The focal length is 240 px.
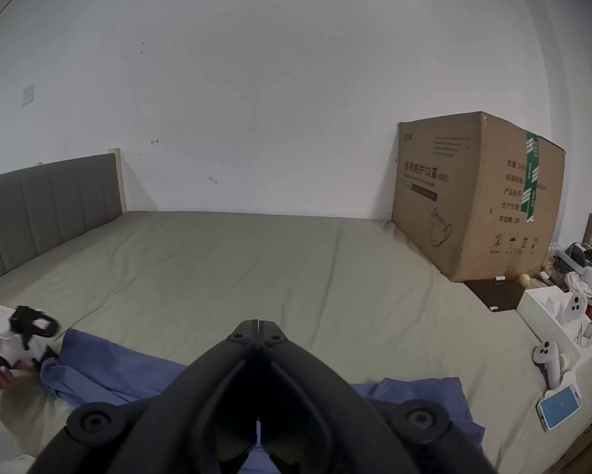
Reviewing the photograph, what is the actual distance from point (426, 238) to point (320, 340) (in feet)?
2.080

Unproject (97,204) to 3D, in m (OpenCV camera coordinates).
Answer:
(-0.992, -0.156, 0.891)

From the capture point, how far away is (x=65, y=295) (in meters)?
0.399

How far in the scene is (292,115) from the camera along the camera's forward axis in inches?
40.15

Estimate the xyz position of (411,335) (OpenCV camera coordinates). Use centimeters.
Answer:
(24.3, 20.1, 43.3)

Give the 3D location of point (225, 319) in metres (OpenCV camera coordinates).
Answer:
(-0.138, 0.170, 0.447)

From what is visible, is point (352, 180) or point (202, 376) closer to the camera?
point (202, 376)

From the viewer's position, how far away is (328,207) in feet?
3.887

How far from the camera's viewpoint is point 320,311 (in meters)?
0.501

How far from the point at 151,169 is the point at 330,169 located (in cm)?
95.9

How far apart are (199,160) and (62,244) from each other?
0.788 metres

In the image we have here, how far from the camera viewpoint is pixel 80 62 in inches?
30.44

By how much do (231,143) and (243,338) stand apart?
1128 mm

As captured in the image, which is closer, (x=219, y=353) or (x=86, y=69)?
(x=219, y=353)

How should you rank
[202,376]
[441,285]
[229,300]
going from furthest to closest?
[441,285] > [229,300] > [202,376]

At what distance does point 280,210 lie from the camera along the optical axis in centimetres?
118.8

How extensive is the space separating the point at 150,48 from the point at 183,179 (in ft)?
2.636

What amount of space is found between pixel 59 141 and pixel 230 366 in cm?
192.4

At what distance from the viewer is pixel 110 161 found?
968 mm

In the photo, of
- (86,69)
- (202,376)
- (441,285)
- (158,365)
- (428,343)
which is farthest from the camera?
(86,69)

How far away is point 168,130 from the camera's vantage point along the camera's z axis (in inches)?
40.18

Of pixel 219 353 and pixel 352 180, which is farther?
pixel 352 180

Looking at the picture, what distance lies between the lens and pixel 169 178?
111.5 centimetres
